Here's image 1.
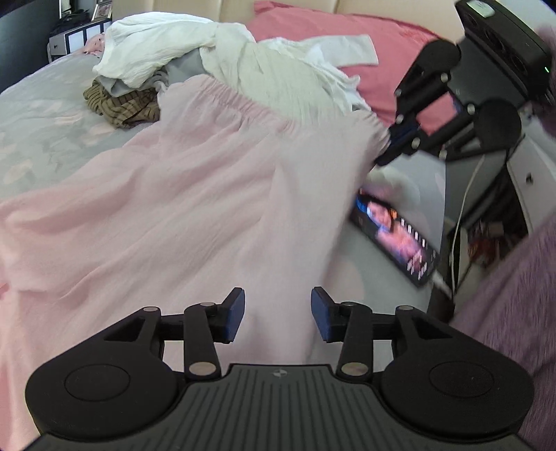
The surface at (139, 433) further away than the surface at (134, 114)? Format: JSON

{"value": false}

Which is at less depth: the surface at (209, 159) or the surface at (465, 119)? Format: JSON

{"value": "surface at (465, 119)"}

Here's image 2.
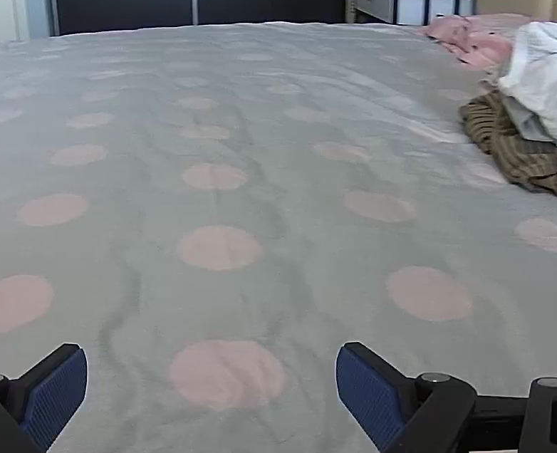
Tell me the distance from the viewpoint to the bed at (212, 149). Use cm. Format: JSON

{"value_cm": 66.2}

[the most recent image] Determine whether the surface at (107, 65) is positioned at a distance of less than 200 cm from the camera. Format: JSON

{"value": true}

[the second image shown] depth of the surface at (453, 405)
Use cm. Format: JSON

{"value_cm": 8.9}

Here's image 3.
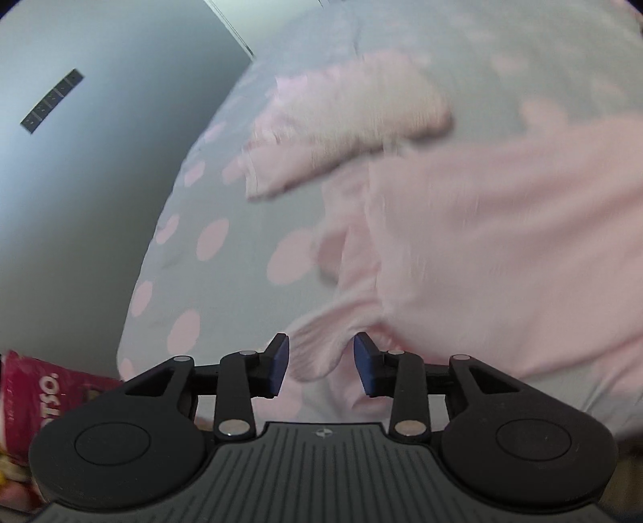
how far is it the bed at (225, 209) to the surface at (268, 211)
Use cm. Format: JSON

{"value_cm": 10.1}

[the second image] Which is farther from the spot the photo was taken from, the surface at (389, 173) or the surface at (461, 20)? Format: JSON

{"value": "surface at (461, 20)"}

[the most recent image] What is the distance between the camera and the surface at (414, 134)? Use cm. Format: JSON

{"value_cm": 31.4}

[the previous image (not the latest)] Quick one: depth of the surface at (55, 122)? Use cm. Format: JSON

{"value_cm": 74.7}

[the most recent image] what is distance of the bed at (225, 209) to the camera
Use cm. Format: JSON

{"value_cm": 46.0}

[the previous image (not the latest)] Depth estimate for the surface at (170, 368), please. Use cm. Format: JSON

{"value_cm": 32.4}

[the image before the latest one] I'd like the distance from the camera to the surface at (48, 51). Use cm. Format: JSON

{"value_cm": 127.8}

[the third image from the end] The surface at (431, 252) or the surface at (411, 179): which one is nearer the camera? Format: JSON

{"value": "surface at (431, 252)"}

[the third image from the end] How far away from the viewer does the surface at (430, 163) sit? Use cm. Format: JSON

{"value_cm": 45.2}

